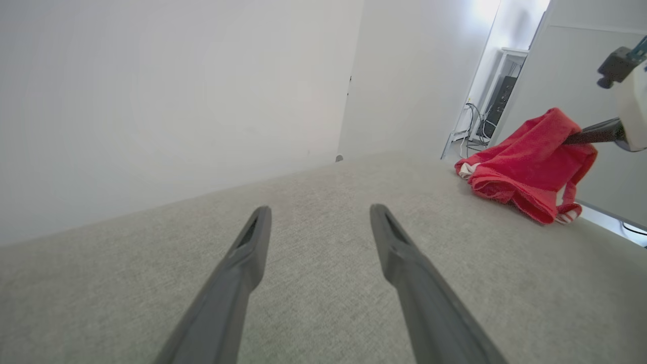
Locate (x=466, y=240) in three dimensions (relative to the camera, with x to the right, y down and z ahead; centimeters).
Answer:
(14.2, 6.8, 24.3)

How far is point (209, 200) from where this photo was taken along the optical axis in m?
0.267

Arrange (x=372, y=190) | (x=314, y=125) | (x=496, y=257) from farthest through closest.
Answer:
(x=314, y=125) > (x=372, y=190) > (x=496, y=257)

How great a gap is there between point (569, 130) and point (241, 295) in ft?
1.371

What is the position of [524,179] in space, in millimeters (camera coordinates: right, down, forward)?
(281, 11, 336)

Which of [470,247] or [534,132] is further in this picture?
[534,132]

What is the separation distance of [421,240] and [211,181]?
0.365m

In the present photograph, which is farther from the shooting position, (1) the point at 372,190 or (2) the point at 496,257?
(1) the point at 372,190

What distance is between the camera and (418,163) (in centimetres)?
45.4

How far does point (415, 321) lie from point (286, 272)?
13.5 cm

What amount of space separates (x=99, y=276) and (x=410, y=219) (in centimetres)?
26.9

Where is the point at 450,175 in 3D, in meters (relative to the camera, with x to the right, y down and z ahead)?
(0.212, 0.005, 0.411)

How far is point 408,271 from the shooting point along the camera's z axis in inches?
2.77

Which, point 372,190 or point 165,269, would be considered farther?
point 372,190

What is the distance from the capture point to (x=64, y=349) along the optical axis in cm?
11.9

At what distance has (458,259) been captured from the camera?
0.712 feet

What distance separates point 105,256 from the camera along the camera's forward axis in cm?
18.2

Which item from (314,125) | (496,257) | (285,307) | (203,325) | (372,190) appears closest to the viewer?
(203,325)

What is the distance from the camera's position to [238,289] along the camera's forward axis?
0.068 meters

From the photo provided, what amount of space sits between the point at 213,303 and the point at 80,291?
0.543 ft

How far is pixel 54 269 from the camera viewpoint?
6.54 inches

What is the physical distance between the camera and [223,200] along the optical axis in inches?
10.68

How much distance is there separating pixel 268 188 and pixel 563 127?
0.383m
